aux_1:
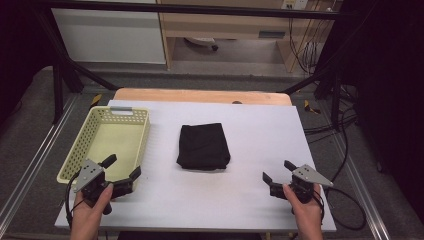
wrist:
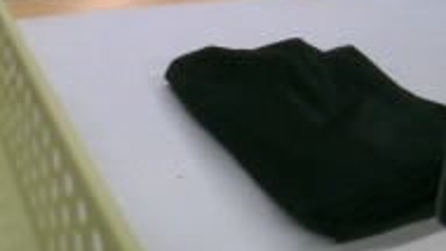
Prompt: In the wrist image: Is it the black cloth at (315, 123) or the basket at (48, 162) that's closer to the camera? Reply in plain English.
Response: The basket is nearer the lens.

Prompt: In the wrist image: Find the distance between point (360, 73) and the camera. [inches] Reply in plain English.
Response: Its depth is about 15.2 in.

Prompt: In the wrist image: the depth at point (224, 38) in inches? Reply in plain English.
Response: About 18.3 in from the camera.

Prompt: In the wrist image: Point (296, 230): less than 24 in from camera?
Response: yes

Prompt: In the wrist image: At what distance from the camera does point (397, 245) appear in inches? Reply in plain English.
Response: Roughly 11.3 in.

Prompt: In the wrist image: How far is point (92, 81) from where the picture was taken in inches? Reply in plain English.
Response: Roughly 14.6 in.

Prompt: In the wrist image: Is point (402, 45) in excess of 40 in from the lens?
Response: no

